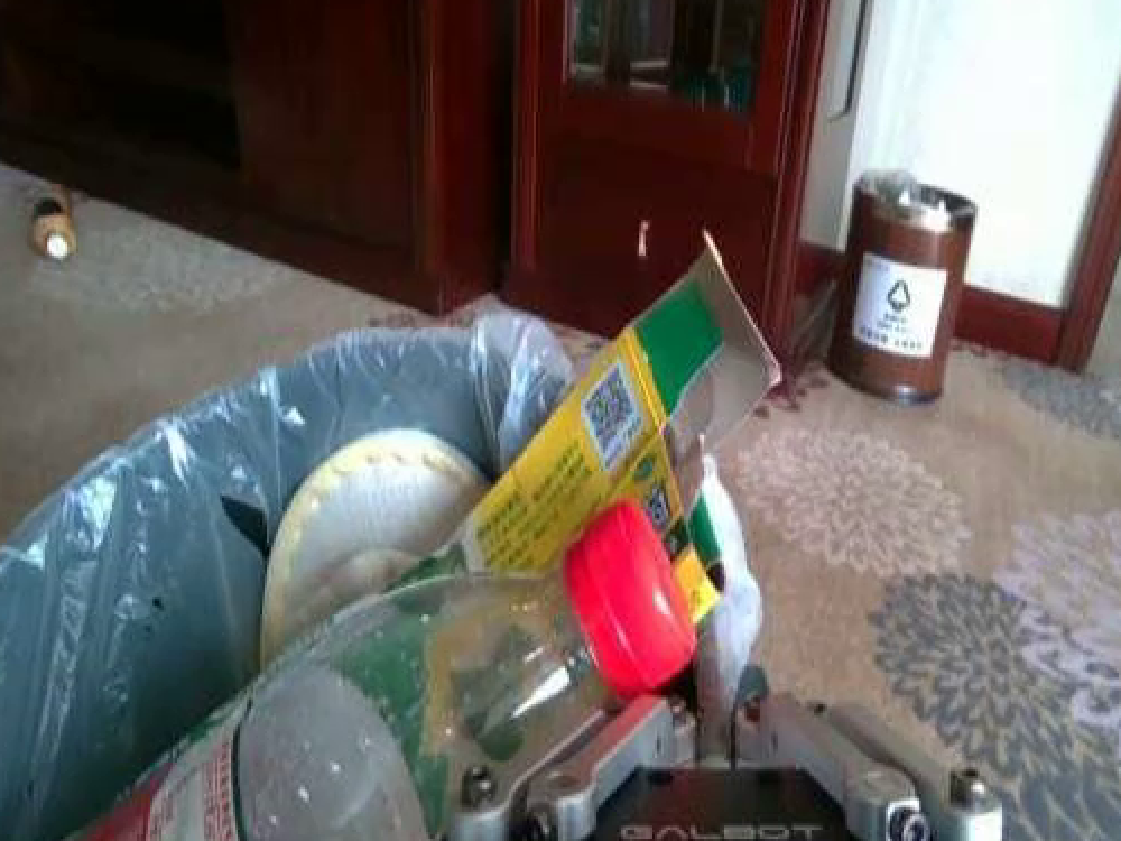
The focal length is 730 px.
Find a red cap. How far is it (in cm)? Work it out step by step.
Pixel: (631, 604)
Endpoints: (579, 620), (674, 580)
Size in the image = sqrt((674 - 579)**2 + (620 - 580)**2) = 103 px
True size ~ 2.1 cm
Depth = focal length * true size / size in the image = 730 * 2.1 / 103 = 14.9 cm
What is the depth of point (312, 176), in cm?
145.4
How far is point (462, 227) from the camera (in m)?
1.427
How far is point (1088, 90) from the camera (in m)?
1.454
